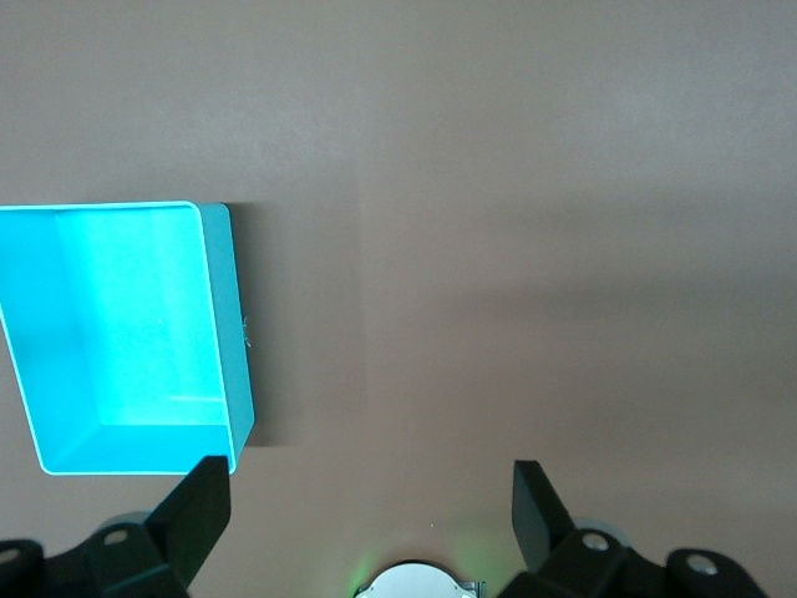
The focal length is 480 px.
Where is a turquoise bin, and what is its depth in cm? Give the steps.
Location: (120, 304)
Edges: (121, 205), (130, 473)
Apparent span = √((130 - 121)² + (473 - 205)²) = 268 px
Physical span ≈ 33.1 cm
Depth = focal length × physical span / apparent span = 480 × 33.1 / 268 = 59.3 cm
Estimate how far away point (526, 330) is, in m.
0.616
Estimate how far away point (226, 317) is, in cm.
56.9
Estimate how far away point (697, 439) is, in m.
0.650
